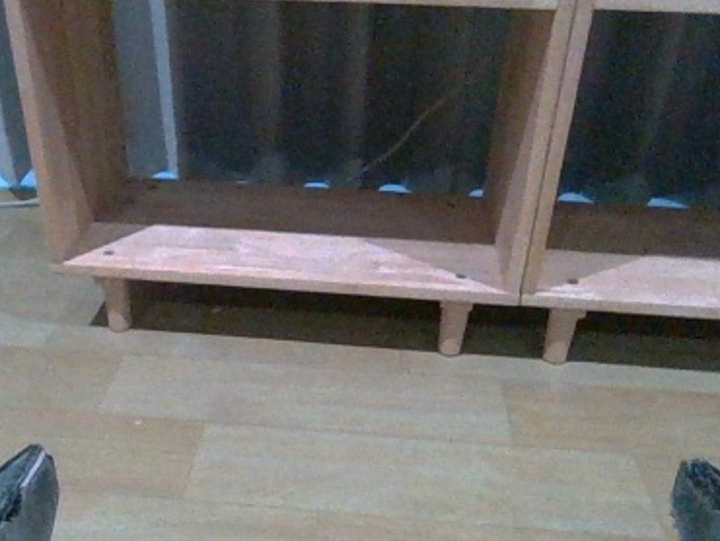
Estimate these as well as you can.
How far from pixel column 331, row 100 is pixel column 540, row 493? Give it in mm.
656 mm

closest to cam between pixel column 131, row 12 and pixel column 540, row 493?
pixel column 540, row 493

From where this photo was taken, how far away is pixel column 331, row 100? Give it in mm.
1200 mm

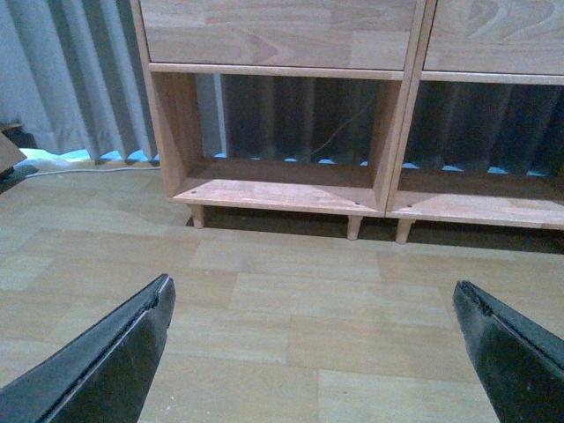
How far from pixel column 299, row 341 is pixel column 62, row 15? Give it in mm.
1223 mm

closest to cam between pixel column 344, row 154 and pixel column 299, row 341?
pixel column 299, row 341

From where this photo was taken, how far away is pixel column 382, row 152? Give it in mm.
942 mm

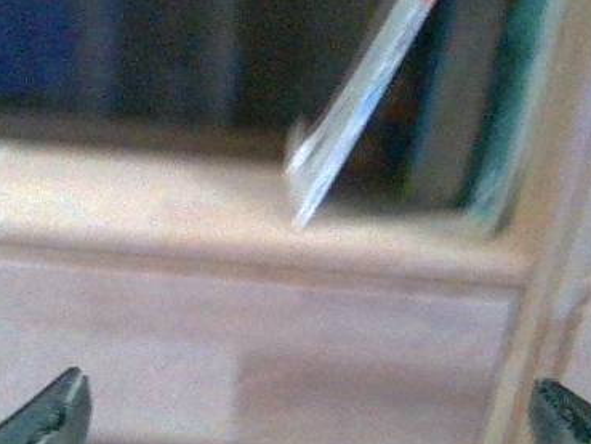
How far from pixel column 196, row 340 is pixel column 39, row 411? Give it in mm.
310 mm

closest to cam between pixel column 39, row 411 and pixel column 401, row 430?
pixel column 39, row 411

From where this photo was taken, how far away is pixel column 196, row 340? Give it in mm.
388 mm

